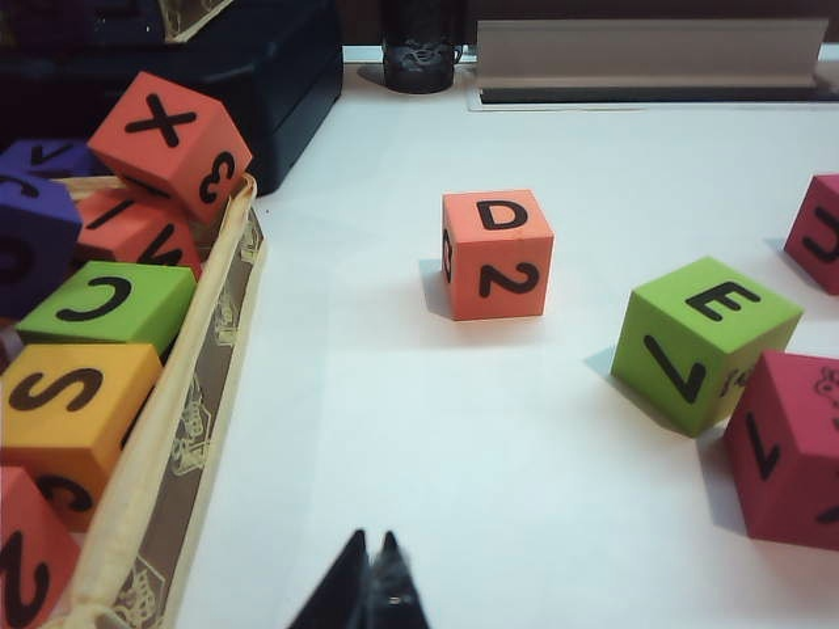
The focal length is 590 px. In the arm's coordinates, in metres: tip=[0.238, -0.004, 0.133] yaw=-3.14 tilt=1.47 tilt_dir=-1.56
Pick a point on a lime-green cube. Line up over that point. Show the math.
Lime-green cube: pixel (704, 341)
Where the gripper would land: below the image
Gap right in the image ≈ 0.114 m
Gap up in the image ≈ 0.134 m
Image right, in the arm's axes = (cos(yaw), sin(yaw)) = (cos(-3.14), sin(-3.14)) = (-1.000, -0.002)
Image up, in the arm's axes = (-sin(yaw), cos(yaw)) = (0.002, -1.000)
Move = gap right · image right + gap up · image up = 0.114 · (-1.000, -0.002) + 0.134 · (0.002, -1.000) = (-0.114, -0.134) m
Goal = tip + move = (0.238, -0.004) + (-0.114, -0.134) = (0.124, -0.138) m
Distance to move = √((-0.114)² + (-0.134)²) = 0.176 m
Lined up before moving (within 0.02 m)? 0.176 ≥ 0.02, so no
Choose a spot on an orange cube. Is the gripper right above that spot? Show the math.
Orange cube: pixel (497, 253)
Where the gripper would land: below the image
Gap right in the image ≈ 0.038 m
Gap up in the image ≈ 0.207 m
Image right, in the arm's axes = (cos(yaw), sin(yaw)) = (cos(-3.14), sin(-3.14)) = (-1.000, -0.002)
Image up, in the arm's axes = (-sin(yaw), cos(yaw)) = (0.002, -1.000)
Move = gap right · image right + gap up · image up = 0.038 · (-1.000, -0.002) + 0.207 · (0.002, -1.000) = (-0.038, -0.207) m
Goal = tip + move = (0.238, -0.004) + (-0.038, -0.207) = (0.200, -0.211) m
Distance to move = √((-0.038)² + (-0.207)²) = 0.210 m
Lined up (within 0.02 m)? 0.210 ≥ 0.02, so no
